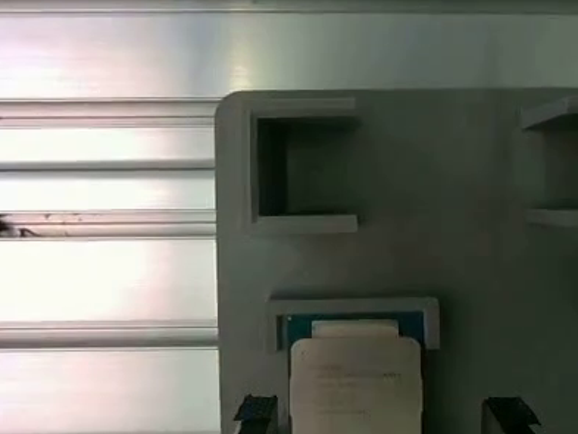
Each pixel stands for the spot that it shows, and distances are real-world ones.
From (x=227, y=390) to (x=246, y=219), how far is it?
0.238ft

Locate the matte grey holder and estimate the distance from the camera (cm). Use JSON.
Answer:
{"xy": [465, 272], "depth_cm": 19.8}

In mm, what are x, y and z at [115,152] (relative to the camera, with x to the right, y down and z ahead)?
(-61, -23, 212)

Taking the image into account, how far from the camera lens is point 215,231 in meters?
0.210

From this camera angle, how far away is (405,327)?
18.9 centimetres

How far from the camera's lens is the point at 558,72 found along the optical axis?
0.647 ft

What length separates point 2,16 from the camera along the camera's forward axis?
0.212m

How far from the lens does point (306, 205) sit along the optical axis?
201mm

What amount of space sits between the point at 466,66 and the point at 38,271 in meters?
0.168

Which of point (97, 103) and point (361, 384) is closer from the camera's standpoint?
point (361, 384)

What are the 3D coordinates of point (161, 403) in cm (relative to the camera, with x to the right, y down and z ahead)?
(-4.5, 6.6, 21.5)

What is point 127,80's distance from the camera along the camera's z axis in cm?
21.0

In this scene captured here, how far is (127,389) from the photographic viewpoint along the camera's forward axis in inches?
8.48

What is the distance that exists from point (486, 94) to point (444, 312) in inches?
3.03

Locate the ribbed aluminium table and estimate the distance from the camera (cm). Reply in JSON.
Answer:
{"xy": [68, 55], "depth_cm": 21.1}

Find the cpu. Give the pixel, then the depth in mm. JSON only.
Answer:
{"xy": [350, 396], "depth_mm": 188}

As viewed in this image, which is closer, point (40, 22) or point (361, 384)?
point (361, 384)

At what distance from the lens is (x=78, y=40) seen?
0.210m

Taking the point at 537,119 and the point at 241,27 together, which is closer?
the point at 537,119
